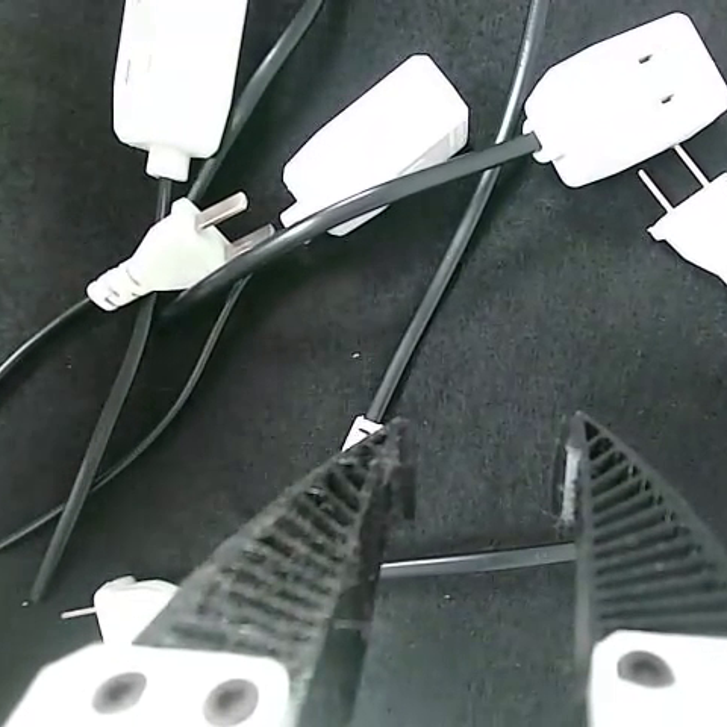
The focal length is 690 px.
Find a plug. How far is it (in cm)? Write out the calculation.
Position in the image: (184, 249)
Endpoints: (93, 301), (247, 203)
Size in the image = √((247 - 93)² + (301 - 203)²) = 183 px
True size ≈ 5.1 cm
Distance from the camera = focal length × true size / size in the image = 690 × 5.1 / 183 = 19.2 cm
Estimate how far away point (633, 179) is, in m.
0.198
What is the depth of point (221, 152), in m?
0.196
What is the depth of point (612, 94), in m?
0.175
